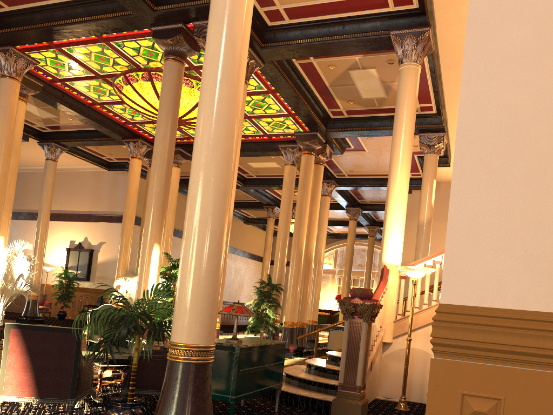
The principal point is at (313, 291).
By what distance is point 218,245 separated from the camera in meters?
3.75

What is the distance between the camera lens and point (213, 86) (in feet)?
12.2

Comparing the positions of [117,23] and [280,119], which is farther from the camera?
[280,119]

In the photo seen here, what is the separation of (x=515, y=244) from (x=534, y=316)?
0.87ft

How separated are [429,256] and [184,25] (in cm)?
569

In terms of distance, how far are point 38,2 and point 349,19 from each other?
18.0 ft

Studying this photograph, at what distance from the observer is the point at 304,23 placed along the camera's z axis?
26.6 ft

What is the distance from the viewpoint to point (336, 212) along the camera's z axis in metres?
23.3

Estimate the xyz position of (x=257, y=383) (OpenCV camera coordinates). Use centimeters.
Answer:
(-60, 100, 510)

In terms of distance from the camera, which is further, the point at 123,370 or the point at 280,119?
the point at 280,119

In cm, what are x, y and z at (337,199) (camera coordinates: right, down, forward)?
(94, -377, 1924)

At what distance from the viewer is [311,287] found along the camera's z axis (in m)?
16.6

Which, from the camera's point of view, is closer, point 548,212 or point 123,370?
point 548,212

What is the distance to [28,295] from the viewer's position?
15126mm

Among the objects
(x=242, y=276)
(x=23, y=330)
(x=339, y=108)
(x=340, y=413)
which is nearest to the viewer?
(x=23, y=330)

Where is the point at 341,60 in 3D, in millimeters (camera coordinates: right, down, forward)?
(479, -4533, 9242)

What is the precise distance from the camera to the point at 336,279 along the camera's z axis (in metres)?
29.6

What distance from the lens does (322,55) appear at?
8.55 m

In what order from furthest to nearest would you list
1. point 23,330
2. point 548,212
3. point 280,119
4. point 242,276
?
point 242,276
point 280,119
point 23,330
point 548,212

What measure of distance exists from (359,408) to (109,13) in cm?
776

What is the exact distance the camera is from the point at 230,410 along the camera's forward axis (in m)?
4.63

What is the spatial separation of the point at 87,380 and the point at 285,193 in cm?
966

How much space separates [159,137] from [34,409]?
5.04 meters
